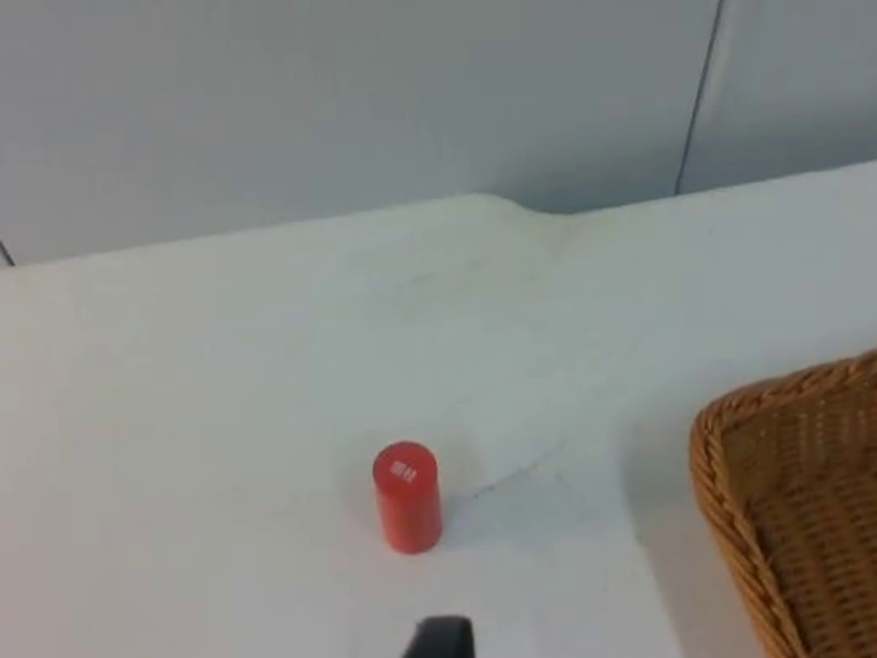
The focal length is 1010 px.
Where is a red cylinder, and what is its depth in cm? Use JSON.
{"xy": [407, 496], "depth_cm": 45.3}
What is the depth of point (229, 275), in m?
0.59
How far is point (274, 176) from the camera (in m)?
0.59
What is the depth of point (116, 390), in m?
0.55
